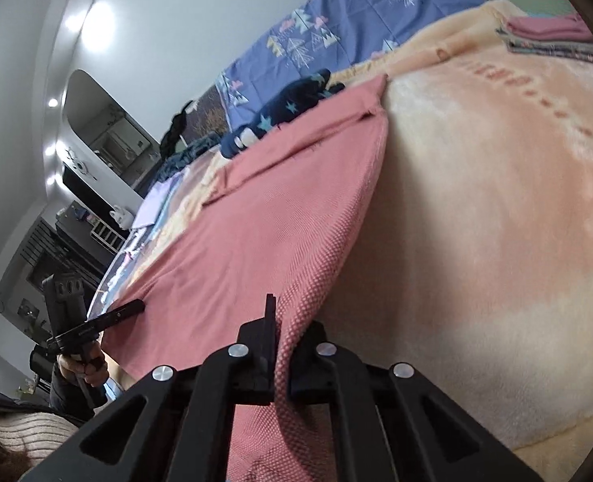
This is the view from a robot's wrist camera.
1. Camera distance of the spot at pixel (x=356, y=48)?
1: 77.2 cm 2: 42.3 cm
1
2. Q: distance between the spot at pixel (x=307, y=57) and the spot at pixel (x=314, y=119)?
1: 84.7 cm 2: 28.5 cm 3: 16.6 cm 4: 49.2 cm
1
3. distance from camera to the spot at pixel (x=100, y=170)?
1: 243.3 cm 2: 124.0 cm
1
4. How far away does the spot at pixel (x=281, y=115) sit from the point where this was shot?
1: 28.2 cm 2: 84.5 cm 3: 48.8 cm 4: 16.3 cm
3
